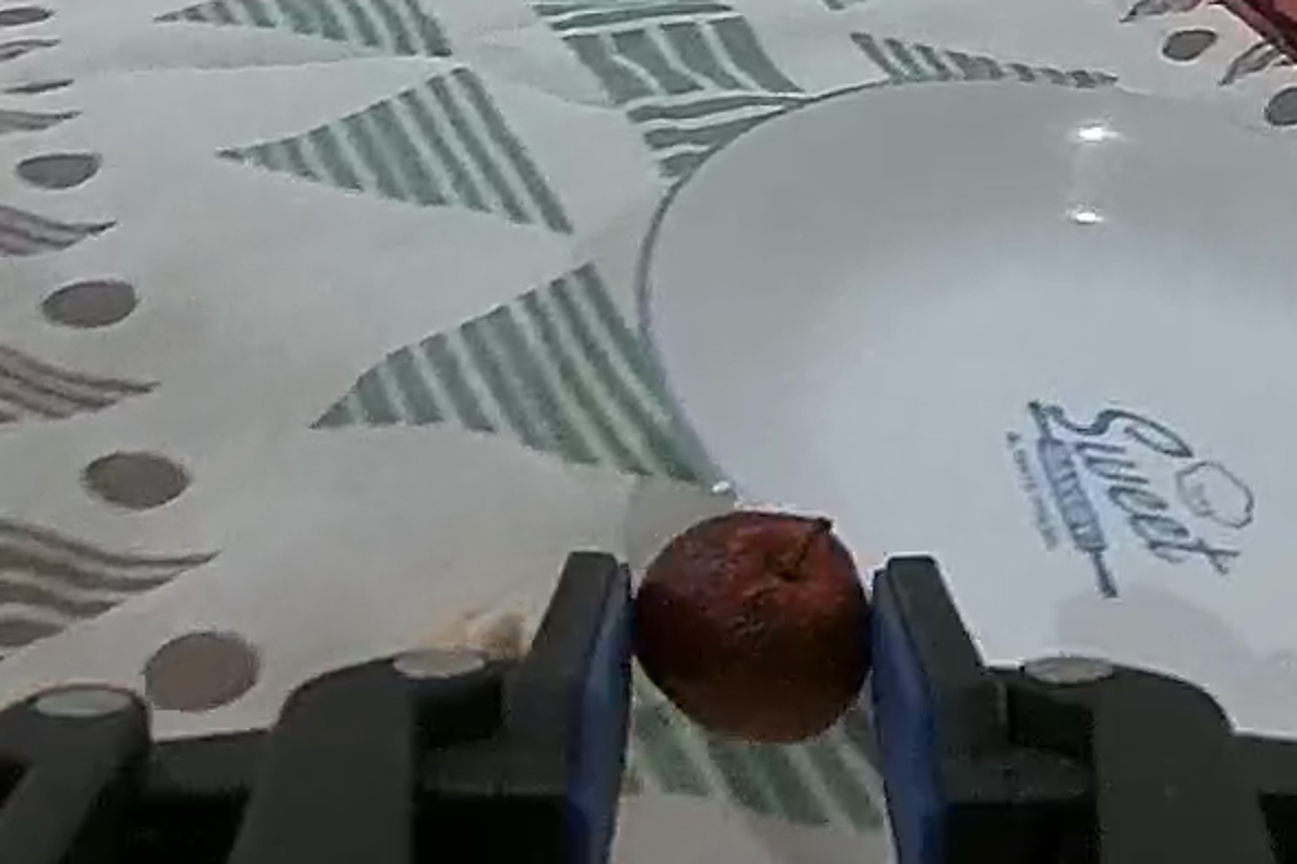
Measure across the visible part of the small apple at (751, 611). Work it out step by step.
Actual size ≈ 2.1 cm
Edges: (751, 511), (751, 741)
Size in the image = 741 - 511 = 230 px
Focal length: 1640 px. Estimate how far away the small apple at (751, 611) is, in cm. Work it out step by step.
Distance = focal length · actual size / size in the image = 1640 · 2.1 / 230 = 15.0 cm
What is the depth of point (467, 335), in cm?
32.1
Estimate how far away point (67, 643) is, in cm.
23.6
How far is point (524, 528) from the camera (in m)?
0.28
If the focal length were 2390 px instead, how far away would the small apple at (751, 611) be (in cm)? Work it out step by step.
Distance = focal length · actual size / size in the image = 2390 · 2.1 / 230 = 21.8 cm
